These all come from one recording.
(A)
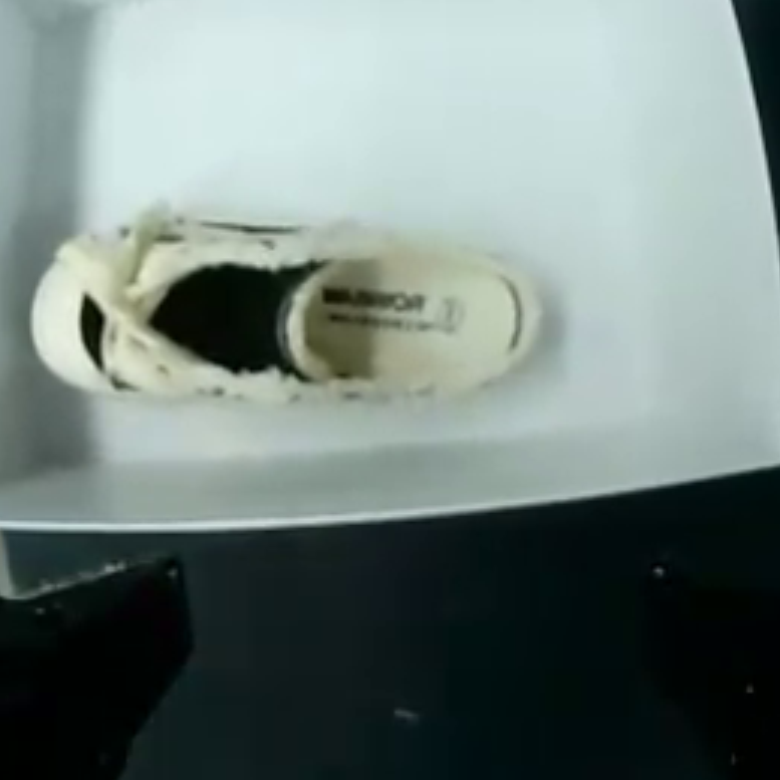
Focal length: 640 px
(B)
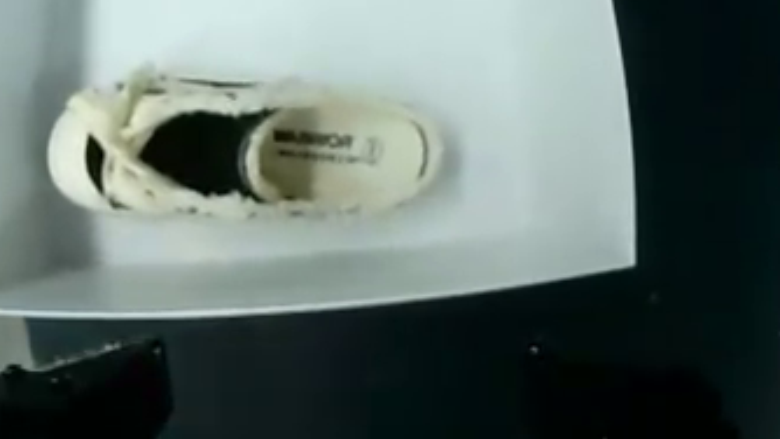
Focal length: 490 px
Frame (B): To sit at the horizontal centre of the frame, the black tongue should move right.
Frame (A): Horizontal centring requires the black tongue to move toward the right.
